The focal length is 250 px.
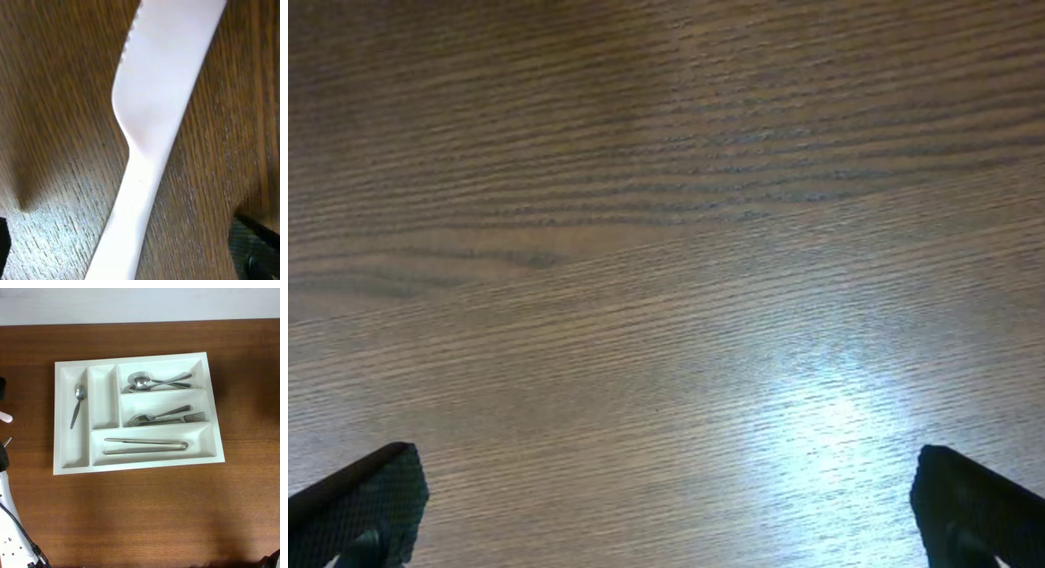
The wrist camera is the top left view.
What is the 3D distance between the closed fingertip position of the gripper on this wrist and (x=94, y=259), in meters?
0.027

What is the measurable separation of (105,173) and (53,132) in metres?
0.024

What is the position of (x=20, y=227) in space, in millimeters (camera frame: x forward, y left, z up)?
(104, 51, -37)

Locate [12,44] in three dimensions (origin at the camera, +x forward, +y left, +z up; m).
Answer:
(0.073, 0.038, 0.029)

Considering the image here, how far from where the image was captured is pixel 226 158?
0.289 ft

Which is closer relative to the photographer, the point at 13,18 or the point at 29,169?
the point at 13,18

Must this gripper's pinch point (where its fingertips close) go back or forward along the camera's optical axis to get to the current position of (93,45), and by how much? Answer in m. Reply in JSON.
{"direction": "back", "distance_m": 0.022}

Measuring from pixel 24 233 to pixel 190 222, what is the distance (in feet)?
0.230

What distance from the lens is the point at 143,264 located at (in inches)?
4.38

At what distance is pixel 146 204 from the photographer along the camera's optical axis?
3.73 inches

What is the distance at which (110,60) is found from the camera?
75mm

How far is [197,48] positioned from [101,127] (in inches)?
1.50

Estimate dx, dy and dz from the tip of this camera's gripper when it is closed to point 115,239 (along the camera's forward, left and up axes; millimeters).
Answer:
(8, 2, -7)

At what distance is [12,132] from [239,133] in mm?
77

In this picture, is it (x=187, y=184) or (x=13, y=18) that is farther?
(x=187, y=184)

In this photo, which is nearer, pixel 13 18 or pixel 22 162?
pixel 13 18

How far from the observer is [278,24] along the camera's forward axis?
7.1 centimetres

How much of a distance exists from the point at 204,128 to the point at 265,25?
0.109 feet

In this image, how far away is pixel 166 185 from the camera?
3.67 inches

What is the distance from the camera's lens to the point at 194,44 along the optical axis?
7.3 centimetres

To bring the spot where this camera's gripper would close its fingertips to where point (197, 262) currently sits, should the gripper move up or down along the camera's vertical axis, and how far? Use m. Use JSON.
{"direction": "down", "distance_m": 0.019}

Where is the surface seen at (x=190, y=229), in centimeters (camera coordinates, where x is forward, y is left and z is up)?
(10.2, -2.0, -3.5)

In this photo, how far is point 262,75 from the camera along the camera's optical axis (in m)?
0.076

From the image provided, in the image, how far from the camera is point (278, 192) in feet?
0.307
